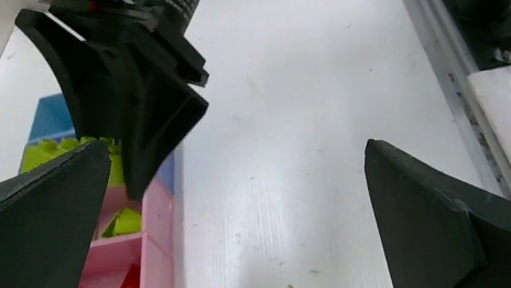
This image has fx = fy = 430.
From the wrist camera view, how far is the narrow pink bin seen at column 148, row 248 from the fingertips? 29.4 cm.
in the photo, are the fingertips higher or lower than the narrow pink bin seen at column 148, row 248 Higher.
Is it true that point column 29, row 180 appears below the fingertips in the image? Yes.
